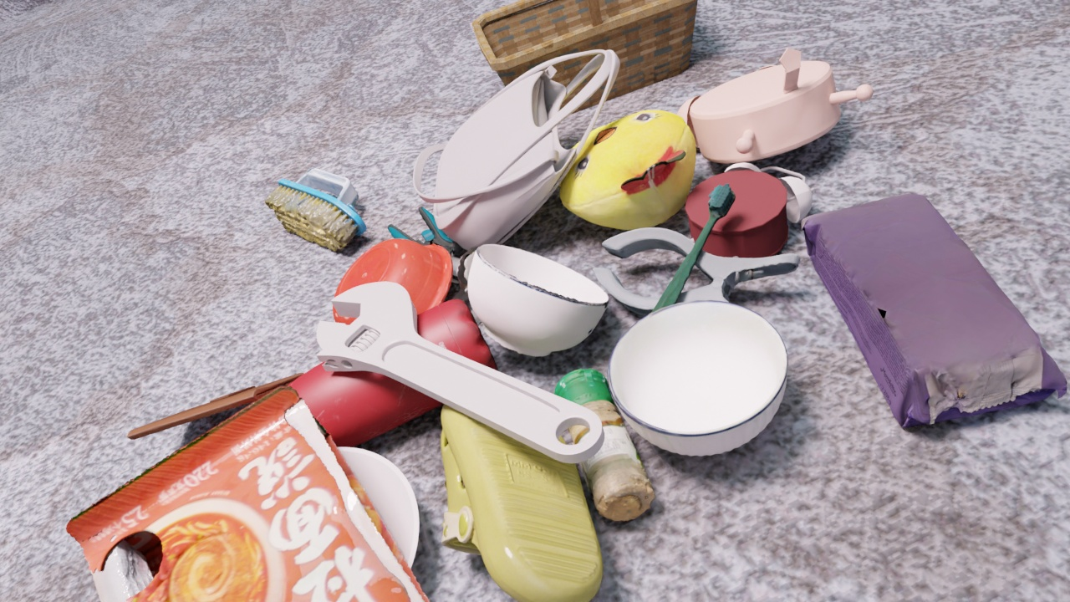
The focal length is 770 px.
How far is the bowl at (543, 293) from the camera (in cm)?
61.8
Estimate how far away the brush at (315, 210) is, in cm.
84.7
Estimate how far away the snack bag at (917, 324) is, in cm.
54.1
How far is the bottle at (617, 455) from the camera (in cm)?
53.1
